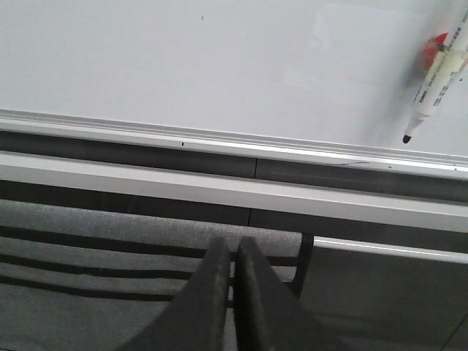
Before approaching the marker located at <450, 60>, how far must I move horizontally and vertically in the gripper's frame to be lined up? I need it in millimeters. 133 millimeters to the right and 52 millimeters up
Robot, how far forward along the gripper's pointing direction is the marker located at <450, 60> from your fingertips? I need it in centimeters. 12.9 centimeters
